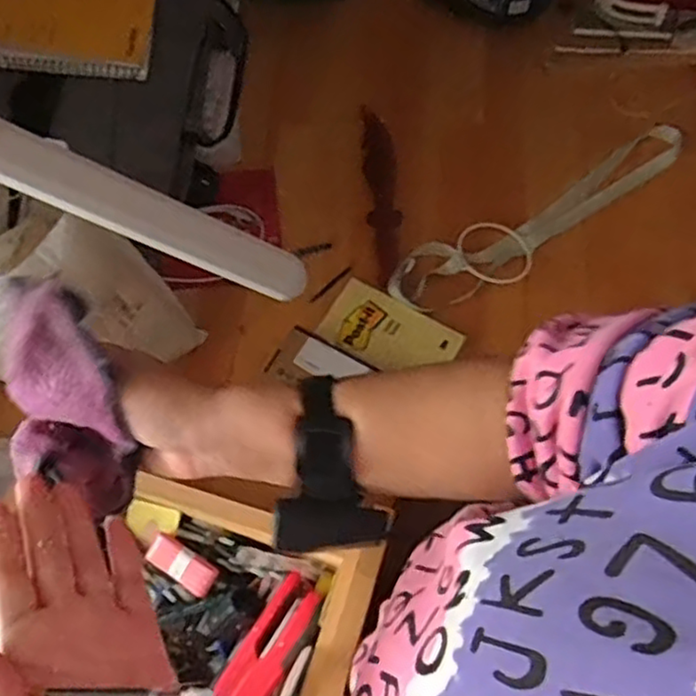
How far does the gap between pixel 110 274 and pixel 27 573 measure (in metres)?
0.364

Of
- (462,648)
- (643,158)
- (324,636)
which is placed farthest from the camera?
(643,158)

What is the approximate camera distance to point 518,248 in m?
0.855

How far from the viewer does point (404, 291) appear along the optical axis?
818 millimetres

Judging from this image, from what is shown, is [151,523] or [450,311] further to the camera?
[450,311]

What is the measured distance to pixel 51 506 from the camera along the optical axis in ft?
1.194

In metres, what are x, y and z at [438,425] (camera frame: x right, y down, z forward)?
(0.053, 0.045, 0.406)

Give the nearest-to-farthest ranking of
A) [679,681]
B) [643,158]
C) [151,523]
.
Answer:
[679,681]
[151,523]
[643,158]

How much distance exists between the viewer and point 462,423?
0.407m

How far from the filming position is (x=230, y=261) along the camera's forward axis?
56.3cm

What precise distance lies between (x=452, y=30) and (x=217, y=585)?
80.7cm

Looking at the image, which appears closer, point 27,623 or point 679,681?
point 679,681

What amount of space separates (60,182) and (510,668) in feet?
1.432

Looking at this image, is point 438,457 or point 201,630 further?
point 201,630

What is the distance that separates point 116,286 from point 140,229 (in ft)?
0.464

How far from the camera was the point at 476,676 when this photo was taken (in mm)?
227

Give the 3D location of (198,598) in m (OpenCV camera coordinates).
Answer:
(-0.132, 0.221, 0.602)

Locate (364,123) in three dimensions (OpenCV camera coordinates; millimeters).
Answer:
(21, -299, 900)

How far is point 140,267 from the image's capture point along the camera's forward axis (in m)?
0.678

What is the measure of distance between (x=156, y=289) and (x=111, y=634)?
1.397 feet

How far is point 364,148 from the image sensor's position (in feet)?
2.960

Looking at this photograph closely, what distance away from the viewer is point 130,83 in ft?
2.414

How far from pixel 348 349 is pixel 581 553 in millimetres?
554
